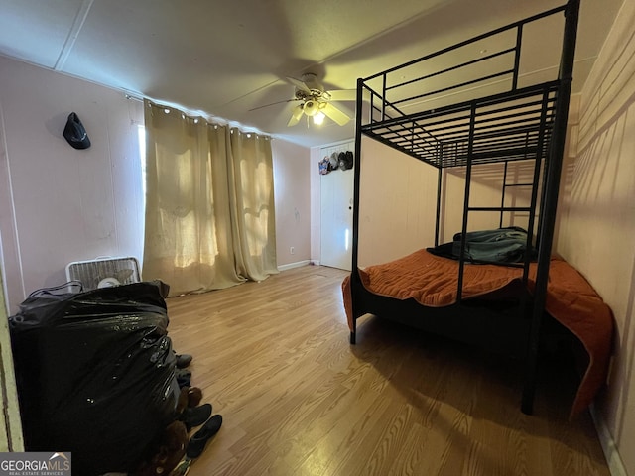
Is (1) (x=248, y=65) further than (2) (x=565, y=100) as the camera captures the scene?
Yes

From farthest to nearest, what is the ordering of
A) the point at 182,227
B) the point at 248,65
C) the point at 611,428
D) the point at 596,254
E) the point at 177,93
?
the point at 182,227 > the point at 177,93 > the point at 248,65 > the point at 596,254 > the point at 611,428

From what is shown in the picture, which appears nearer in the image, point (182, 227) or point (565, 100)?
point (565, 100)

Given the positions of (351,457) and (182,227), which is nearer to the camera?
(351,457)

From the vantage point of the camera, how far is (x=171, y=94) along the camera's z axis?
2463 mm

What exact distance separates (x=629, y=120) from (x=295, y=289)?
9.77 feet

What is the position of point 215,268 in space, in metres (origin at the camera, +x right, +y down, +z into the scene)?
(-1.33, 0.40, 3.26)

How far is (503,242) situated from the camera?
2.17 metres

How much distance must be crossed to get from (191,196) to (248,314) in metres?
1.59

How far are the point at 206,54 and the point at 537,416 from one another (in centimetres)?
296

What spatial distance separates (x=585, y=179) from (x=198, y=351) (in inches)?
121

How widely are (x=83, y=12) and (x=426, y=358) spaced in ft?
9.94

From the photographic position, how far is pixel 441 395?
1362 millimetres

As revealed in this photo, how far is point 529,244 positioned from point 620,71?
1089 mm

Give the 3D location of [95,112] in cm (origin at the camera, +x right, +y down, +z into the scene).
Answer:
(-209, -118, 235)

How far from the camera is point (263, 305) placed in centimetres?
266

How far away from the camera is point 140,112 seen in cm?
263

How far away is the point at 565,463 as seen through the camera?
38.9 inches

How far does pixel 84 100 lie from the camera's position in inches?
89.8

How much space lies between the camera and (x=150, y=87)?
91.9 inches

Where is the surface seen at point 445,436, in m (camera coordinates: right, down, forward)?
(0.58, 0.89, 1.12)

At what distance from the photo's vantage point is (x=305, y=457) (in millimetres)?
1029

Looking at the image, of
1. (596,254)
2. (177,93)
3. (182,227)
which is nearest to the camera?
(596,254)
